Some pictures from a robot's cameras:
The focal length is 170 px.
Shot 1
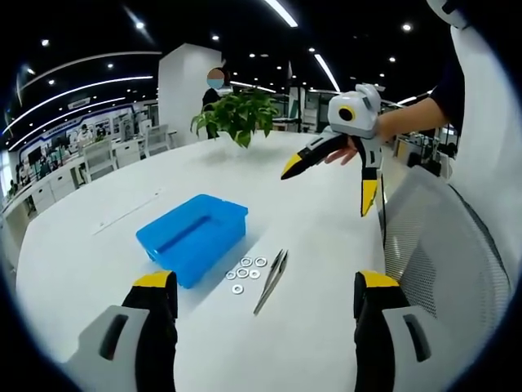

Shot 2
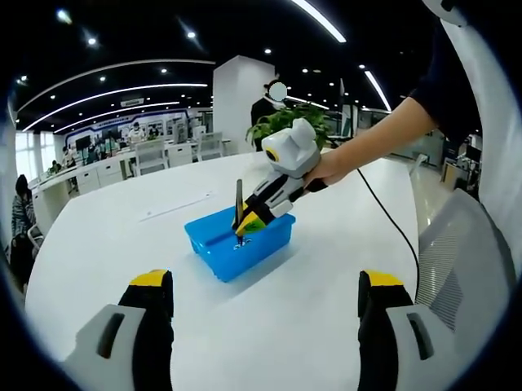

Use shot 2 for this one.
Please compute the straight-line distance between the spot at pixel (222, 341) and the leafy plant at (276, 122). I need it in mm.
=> 784 millimeters.
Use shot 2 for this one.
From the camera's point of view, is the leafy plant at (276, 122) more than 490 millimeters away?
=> Yes.
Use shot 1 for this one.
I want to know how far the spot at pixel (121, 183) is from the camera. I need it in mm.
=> 528 millimeters.
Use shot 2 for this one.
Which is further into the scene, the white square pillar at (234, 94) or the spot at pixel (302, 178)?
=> The white square pillar at (234, 94).
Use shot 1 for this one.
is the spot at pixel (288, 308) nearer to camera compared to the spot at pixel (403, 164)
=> Yes.
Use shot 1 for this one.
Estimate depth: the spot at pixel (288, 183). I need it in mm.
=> 533 millimeters.
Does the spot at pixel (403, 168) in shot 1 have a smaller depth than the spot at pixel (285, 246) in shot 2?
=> No.
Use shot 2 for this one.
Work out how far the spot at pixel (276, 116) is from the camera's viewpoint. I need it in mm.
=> 770 millimeters.
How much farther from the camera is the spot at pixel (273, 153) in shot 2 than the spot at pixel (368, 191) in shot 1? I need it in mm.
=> 47 millimeters.
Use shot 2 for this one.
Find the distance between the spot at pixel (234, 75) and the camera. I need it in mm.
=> 2800 millimeters.
